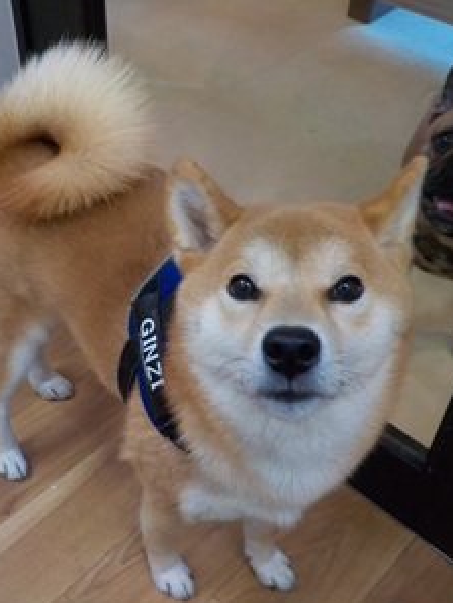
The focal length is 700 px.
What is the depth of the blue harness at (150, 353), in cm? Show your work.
Edges: (171, 256), (177, 447)
Physical size ≈ 15.9 cm
Size in pixels = sqrt((177 - 171)^2 + (447 - 256)^2) = 191 px
Depth = focal length * physical size / size in pixels = 700 * 15.9 / 191 = 58.3 cm
